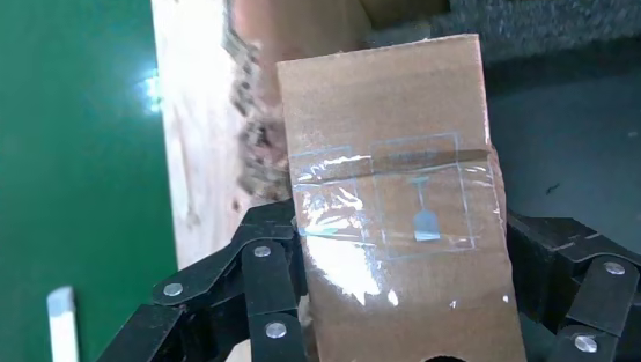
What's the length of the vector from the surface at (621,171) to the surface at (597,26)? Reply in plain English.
Going straight from the surface at (621,171) to the surface at (597,26) covers 6.6 inches.
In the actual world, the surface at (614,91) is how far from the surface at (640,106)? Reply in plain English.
Between the surface at (614,91) and the surface at (640,106), the distance is 1.0 inches.
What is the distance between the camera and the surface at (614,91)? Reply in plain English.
The distance between the lens and the surface at (614,91) is 16.8 inches.
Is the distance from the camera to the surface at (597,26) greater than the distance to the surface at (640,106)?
No
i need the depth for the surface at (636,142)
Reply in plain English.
Relative to the camera, the surface at (636,142) sits at a depth of 16.6 inches.
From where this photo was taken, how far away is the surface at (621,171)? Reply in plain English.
The camera is separated from the surface at (621,171) by 16.6 inches.
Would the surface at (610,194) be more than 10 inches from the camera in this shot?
Yes
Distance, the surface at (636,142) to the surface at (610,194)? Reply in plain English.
The direct distance between the surface at (636,142) and the surface at (610,194) works out to 2.0 inches.
